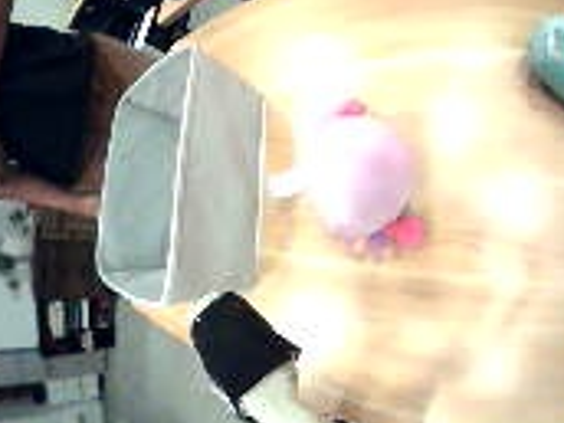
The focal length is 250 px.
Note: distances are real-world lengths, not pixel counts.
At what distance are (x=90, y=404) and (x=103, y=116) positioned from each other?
360.5 centimetres

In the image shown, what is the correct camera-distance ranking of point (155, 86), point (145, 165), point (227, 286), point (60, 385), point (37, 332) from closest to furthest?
point (227, 286) → point (155, 86) → point (145, 165) → point (37, 332) → point (60, 385)

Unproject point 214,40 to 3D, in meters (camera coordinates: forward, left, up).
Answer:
(0.489, 0.143, 0.402)

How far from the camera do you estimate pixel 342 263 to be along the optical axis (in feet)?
1.003

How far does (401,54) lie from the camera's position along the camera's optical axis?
0.283m

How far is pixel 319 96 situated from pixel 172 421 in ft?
7.980

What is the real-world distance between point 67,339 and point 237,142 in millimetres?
2750

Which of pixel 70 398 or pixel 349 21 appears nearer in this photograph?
pixel 349 21

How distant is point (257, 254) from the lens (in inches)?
14.34

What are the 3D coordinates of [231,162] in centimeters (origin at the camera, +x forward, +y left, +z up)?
(31.6, 6.6, 6.5)

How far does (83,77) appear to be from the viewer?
15.29 inches

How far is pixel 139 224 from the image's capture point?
411mm

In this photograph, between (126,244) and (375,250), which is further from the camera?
(126,244)

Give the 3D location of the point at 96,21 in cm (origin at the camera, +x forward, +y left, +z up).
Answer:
(137.9, 151.3, 168.2)

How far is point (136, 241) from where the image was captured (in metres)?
0.406

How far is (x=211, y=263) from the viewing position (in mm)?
283

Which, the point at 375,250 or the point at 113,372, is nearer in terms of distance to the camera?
the point at 375,250

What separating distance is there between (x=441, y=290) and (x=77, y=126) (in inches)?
27.94

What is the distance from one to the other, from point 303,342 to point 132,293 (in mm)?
243

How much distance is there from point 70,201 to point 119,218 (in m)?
0.287

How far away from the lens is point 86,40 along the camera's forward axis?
38.4cm

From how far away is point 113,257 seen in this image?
368 millimetres

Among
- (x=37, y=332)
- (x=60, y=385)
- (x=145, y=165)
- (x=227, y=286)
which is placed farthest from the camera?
(x=60, y=385)
